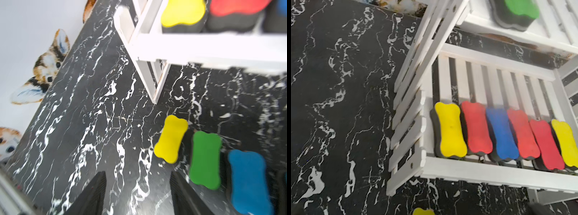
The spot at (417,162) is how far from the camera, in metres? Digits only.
0.265

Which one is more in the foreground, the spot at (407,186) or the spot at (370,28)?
spot at (407,186)

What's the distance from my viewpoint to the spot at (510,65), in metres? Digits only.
0.429

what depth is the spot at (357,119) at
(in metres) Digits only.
0.424

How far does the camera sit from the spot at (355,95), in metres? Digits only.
0.442

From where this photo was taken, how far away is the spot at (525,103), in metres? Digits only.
0.411

